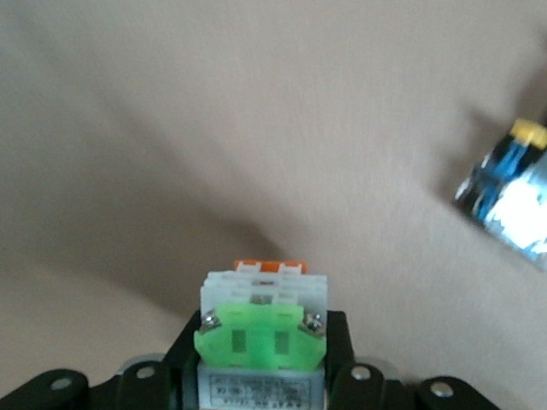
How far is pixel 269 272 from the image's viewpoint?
14.2cm

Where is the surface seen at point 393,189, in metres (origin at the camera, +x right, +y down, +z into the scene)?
(0.047, -0.006, 0.177)

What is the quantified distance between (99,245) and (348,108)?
0.106 metres

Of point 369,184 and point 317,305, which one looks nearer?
point 317,305

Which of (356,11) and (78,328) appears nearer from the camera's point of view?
(356,11)

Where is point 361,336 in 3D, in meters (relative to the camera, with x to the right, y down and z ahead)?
(0.037, 0.055, 0.192)

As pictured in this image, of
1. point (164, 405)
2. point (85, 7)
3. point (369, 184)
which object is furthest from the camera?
point (369, 184)

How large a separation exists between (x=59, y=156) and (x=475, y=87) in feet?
0.511

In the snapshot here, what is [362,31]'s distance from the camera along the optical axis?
0.526 feet

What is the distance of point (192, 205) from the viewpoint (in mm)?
173

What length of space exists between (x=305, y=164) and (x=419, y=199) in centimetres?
4.8

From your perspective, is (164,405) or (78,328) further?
(78,328)

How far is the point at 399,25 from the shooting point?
161 millimetres

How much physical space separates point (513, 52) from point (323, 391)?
0.457ft

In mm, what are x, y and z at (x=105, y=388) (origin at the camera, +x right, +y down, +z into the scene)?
(-43, 47, 121)

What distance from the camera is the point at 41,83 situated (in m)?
0.158

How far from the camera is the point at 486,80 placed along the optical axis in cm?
16.8

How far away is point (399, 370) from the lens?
0.648ft

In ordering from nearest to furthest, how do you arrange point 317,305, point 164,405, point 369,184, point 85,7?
point 164,405 → point 317,305 → point 85,7 → point 369,184

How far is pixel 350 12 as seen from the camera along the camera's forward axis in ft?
0.520

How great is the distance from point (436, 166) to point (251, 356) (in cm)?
10.2

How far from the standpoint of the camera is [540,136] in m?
0.154

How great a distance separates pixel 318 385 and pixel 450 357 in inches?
3.88
